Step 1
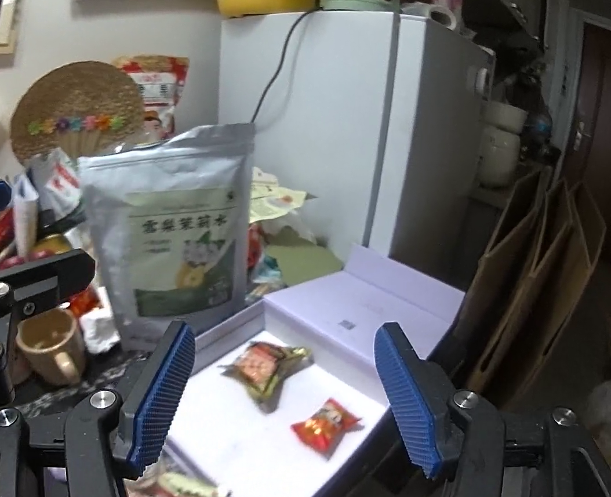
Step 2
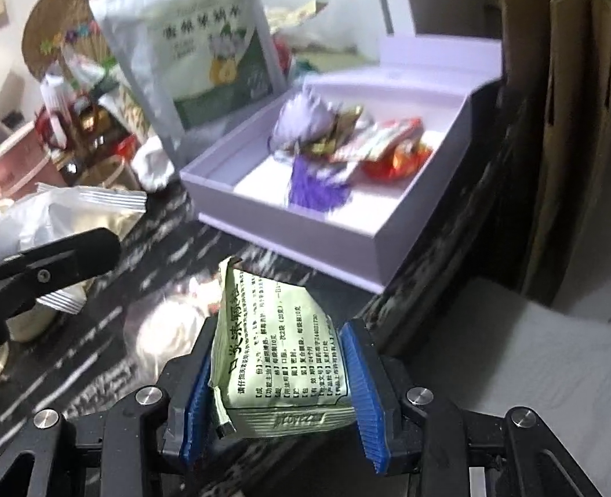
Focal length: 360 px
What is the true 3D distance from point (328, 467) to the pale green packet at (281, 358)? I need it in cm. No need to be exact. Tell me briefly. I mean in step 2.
Around 39 cm, point to point.

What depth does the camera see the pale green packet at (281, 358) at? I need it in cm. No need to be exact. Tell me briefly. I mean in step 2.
The pale green packet at (281, 358) sits about 11 cm away.

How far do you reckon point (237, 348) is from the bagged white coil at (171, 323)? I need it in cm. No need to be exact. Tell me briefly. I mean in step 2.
That's roughly 18 cm.

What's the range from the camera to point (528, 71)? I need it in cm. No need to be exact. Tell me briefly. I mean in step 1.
203 cm from the camera.

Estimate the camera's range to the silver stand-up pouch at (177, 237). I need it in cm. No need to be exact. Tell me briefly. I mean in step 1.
It's 38 cm away.

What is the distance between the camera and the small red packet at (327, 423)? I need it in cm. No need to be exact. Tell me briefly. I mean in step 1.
35 cm or so.

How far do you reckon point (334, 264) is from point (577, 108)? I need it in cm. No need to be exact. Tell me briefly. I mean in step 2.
It's about 66 cm.

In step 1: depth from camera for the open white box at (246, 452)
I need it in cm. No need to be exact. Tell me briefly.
33 cm or so.

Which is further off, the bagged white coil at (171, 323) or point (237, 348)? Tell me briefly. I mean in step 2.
the bagged white coil at (171, 323)

